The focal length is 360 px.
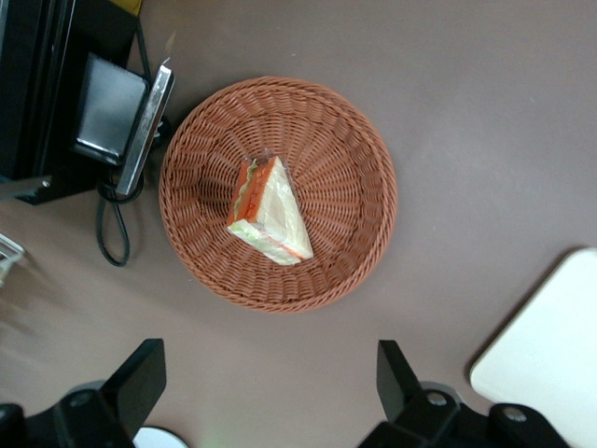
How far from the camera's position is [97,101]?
1.360 feet

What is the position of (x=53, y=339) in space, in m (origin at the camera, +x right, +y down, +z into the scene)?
(-0.400, 0.178, 0.581)

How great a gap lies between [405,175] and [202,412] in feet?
1.64

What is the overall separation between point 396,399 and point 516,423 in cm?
3.5

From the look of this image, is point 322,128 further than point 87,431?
Yes

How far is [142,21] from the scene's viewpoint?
44.5 centimetres

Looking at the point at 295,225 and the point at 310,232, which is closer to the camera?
the point at 295,225

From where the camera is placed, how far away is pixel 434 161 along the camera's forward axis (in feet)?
1.54

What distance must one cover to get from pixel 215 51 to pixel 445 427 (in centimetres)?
47.3

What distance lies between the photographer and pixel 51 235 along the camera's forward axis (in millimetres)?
532

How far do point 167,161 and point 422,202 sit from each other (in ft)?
1.09

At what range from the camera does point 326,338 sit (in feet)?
1.81

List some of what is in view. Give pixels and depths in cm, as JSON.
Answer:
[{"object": "sandwich", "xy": [269, 210], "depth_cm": 39.2}, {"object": "tray", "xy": [550, 364], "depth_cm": 53.8}, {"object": "basket", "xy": [363, 187], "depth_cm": 47.0}]

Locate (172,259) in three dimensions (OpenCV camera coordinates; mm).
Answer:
(-190, 46, 531)

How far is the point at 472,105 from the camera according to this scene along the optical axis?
17.72 inches

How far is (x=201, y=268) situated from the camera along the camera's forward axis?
479mm

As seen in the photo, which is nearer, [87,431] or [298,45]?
[87,431]

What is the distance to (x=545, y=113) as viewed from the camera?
447 millimetres
